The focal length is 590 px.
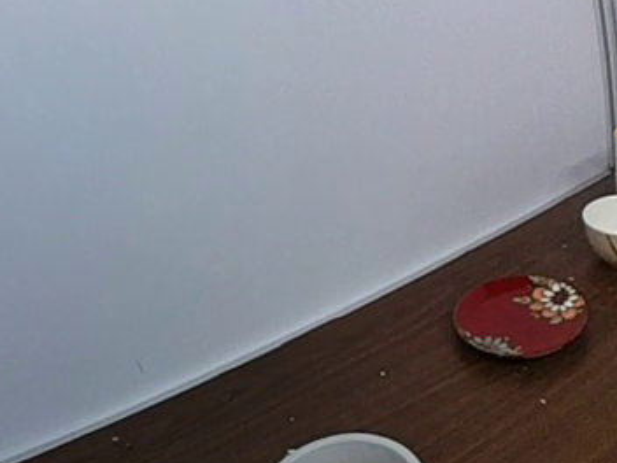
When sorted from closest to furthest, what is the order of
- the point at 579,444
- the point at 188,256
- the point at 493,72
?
the point at 579,444 < the point at 188,256 < the point at 493,72

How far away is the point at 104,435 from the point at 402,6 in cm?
64.4

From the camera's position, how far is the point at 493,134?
0.838 meters

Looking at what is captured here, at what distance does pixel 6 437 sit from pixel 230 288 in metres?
0.337

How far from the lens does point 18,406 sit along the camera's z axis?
618 millimetres

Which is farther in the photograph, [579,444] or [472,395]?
[472,395]

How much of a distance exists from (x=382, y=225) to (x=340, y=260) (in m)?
0.075

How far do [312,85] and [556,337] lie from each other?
0.399m

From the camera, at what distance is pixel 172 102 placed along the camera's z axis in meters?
0.620

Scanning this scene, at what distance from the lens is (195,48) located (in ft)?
2.023

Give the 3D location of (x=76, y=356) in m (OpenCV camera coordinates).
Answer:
(-0.269, 0.146, 0.638)

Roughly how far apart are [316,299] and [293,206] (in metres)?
0.131

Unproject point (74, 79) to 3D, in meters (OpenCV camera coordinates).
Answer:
(-0.239, -0.161, 0.566)

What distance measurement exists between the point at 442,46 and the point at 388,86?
10.6 cm

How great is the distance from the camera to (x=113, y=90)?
587 mm

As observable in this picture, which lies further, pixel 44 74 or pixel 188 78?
pixel 188 78

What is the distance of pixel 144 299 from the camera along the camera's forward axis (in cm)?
66.0

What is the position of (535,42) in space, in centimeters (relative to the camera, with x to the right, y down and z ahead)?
(35.4, -28.9, 83.9)

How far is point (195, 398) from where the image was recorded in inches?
25.90

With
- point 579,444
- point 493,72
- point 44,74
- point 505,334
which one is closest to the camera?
point 579,444

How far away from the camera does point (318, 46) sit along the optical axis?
68.0cm

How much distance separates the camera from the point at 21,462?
60.4 centimetres

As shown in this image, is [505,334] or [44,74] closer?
[44,74]
